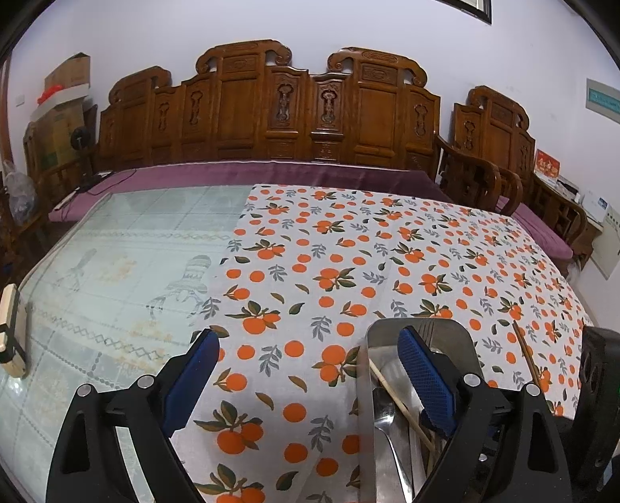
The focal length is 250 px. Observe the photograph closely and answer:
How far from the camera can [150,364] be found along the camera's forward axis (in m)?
0.22

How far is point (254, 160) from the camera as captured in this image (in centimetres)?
114.2

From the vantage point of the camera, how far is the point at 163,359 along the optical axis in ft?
0.76

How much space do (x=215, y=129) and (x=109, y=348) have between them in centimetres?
120.4

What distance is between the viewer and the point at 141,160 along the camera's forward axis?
1157 mm

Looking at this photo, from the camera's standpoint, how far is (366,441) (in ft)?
0.50

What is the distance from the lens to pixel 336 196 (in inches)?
22.71

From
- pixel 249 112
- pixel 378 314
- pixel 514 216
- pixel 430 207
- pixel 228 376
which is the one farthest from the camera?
pixel 249 112

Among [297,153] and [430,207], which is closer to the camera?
[430,207]

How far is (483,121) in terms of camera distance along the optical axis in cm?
101.1

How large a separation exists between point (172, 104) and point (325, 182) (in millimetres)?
1019

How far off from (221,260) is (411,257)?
12.55 inches

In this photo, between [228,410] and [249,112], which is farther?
[249,112]

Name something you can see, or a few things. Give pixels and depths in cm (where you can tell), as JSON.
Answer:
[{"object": "orange-print cloth", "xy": [349, 251], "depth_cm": 40.5}, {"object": "small wooden block", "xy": [8, 331]}, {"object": "chopstick", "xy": [400, 404], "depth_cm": 18.9}, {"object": "tray", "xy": [461, 335], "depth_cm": 22.2}, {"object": "glass-topped table", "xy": [110, 263]}, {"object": "purple cushion", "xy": [270, 171], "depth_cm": 101.2}]

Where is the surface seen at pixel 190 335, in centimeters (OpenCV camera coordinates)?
(-14.5, 10.0, 25.9)

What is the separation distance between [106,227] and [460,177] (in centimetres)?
124.0

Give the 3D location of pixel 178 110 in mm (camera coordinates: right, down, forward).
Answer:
(-731, -800, 1060)

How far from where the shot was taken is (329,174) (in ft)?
3.33
